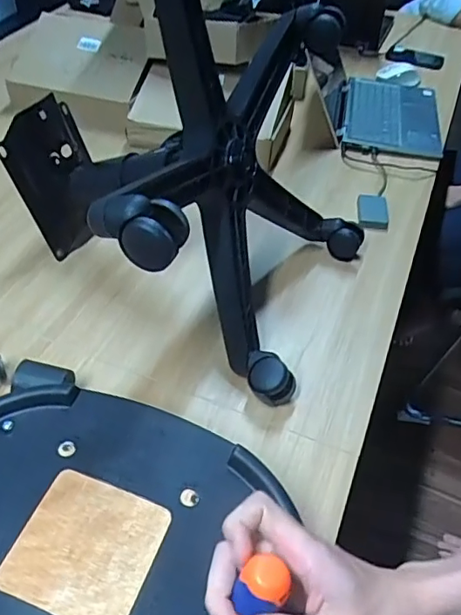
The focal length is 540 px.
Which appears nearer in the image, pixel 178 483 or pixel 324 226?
pixel 178 483

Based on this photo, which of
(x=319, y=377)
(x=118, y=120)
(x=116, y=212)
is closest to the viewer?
(x=116, y=212)

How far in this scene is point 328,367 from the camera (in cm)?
75.4

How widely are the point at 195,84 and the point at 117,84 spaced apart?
2.204ft

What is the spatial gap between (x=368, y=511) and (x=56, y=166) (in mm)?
1170

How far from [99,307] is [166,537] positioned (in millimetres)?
390

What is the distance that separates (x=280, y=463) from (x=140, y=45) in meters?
0.979

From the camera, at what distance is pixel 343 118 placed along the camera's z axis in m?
1.439

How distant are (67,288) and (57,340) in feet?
0.342

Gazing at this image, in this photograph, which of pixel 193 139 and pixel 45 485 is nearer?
pixel 45 485

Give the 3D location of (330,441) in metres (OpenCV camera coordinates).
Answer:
(0.124, 0.167, 0.671)

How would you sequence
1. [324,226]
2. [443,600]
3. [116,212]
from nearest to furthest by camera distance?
[443,600], [116,212], [324,226]

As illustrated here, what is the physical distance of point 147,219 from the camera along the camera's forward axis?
0.447 meters

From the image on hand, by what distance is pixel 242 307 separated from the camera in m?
0.716

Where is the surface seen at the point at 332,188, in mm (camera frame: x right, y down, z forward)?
(202, -237, 1101)

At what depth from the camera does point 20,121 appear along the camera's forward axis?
76.7 centimetres

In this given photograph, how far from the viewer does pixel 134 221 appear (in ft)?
1.476

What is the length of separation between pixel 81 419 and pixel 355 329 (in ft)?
1.419

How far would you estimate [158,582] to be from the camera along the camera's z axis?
47.0cm

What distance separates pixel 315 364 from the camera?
74.9cm

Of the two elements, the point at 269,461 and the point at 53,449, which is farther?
the point at 269,461

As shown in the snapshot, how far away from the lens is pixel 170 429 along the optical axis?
56.8 cm

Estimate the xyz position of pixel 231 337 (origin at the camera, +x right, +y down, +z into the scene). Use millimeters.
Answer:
(0, 41, 724)
